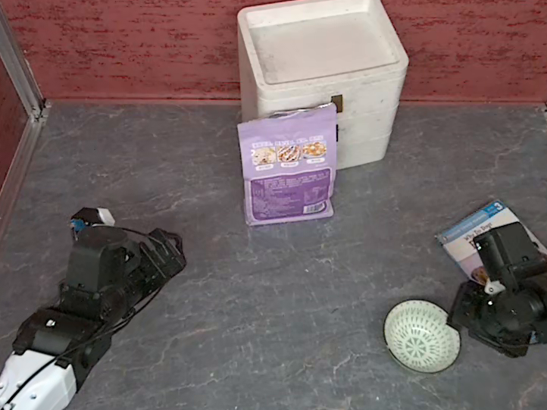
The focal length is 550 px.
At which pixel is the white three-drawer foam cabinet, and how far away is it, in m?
(350, 53), 0.989 m
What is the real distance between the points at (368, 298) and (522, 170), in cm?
44.6
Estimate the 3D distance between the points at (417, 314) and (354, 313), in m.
0.10
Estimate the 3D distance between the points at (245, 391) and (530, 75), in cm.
89.4
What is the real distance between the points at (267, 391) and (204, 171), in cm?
44.8
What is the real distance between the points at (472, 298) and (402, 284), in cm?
21.5
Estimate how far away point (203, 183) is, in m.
1.10
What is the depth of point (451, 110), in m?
1.23
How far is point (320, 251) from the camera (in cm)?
99.9
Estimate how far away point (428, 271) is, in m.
0.98
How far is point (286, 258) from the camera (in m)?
0.99
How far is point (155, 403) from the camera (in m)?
0.83
